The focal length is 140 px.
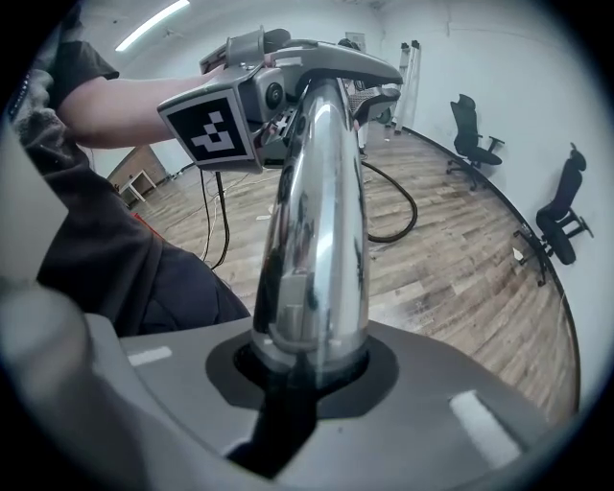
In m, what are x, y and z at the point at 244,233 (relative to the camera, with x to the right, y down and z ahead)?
(-0.573, -0.063, 1.265)

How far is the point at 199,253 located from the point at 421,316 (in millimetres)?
1841

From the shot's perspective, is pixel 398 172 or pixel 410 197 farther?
pixel 398 172

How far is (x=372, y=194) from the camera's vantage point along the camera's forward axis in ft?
4.271

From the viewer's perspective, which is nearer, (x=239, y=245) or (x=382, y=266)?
(x=382, y=266)

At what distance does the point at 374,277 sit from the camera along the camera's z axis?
86.1 centimetres

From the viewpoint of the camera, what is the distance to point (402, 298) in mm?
750

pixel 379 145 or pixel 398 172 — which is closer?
pixel 398 172

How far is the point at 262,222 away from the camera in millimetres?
1303

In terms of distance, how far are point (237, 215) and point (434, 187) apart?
2.175 m

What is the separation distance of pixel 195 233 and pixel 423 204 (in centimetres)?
239.8

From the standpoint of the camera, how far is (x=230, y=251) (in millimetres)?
1170

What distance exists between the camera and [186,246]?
1.310m

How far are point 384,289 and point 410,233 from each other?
1.695 feet

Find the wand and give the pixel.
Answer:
(316, 240)

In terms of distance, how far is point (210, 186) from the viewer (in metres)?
1.938

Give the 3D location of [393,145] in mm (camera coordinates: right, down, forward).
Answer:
(1437, -1573, 1928)

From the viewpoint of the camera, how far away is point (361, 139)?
185.0 centimetres
